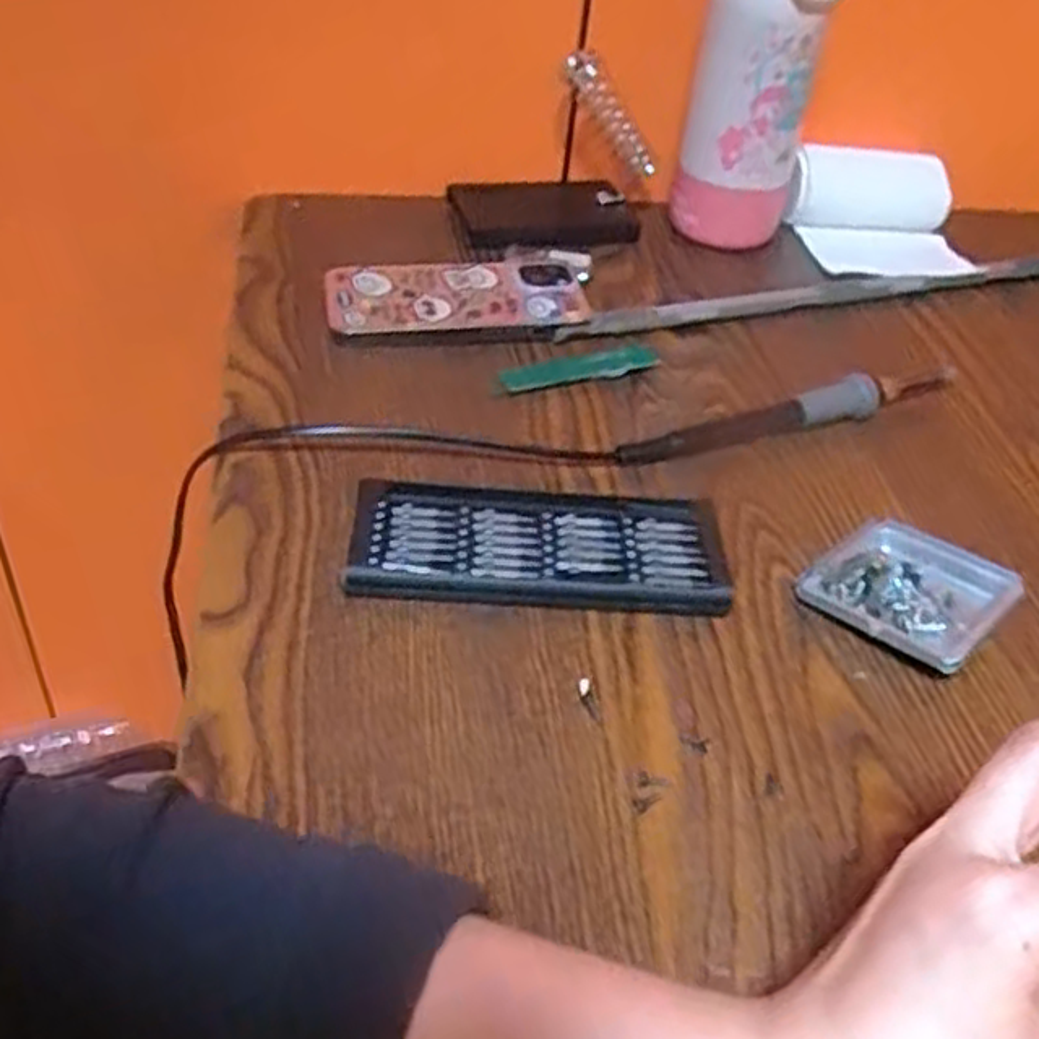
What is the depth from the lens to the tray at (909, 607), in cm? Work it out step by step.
Edge pixels: (830, 549), (991, 631)
Actual size across the line of sight ≈ 7.7 cm
Size in pixels = sqrt((991 - 830)^2 + (631 - 549)^2) = 181 px
Focal length ≈ 1030 px
Distance = focal length * actual size / size in pixels = 1030 * 7.7 / 181 = 43.8 cm
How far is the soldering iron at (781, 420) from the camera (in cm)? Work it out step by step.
Edge pixels: (627, 465), (943, 369)
Actual size across the line of sight ≈ 16.5 cm
Size in pixels = sqrt((943 - 627)^2 + (465 - 369)^2) = 330 px
Distance = focal length * actual size / size in pixels = 1030 * 16.5 / 330 = 51.5 cm
